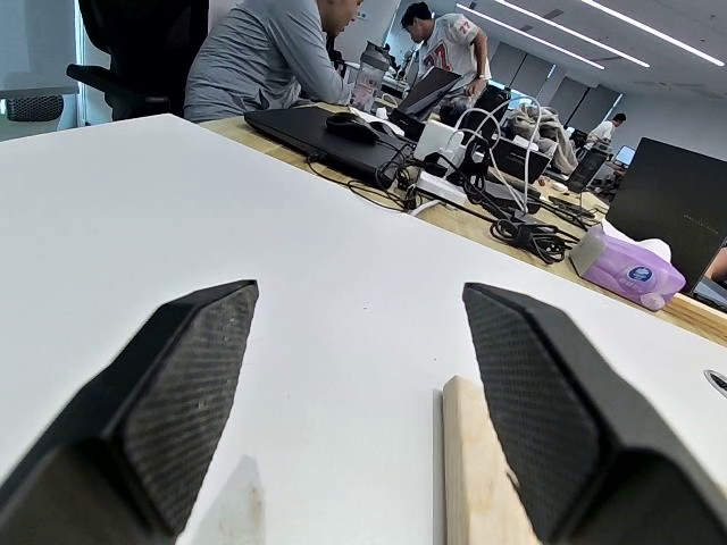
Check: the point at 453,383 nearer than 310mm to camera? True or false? True.
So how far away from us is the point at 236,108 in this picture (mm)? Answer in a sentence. From the viewpoint of this photo, the point at 236,108 is 980mm away.
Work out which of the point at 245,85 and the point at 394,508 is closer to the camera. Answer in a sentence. Measured from the camera, the closer of the point at 245,85 and the point at 394,508 is the point at 394,508.
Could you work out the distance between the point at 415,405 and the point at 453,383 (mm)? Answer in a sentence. In the real scene, the point at 415,405 and the point at 453,383 are separated by 28mm, point to point.
